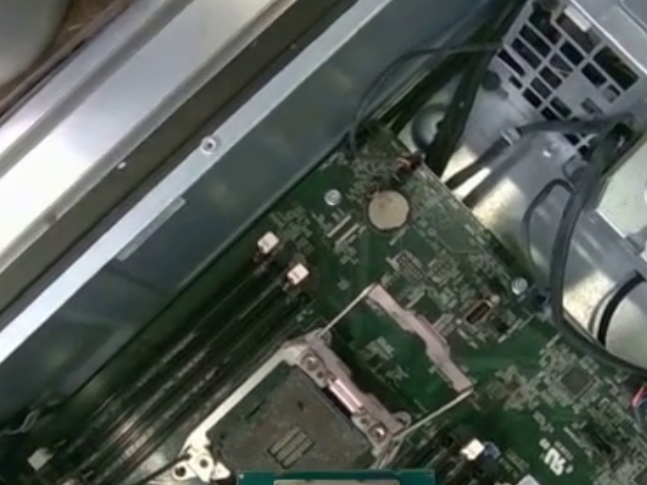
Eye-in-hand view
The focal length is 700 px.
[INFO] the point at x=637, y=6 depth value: 0.280m
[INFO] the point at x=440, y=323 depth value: 0.340m
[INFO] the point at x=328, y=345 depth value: 0.334m
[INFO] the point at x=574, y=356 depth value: 0.338m
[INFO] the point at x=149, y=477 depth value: 0.323m
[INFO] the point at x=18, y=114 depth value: 0.376m
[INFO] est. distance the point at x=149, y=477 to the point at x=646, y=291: 0.264m
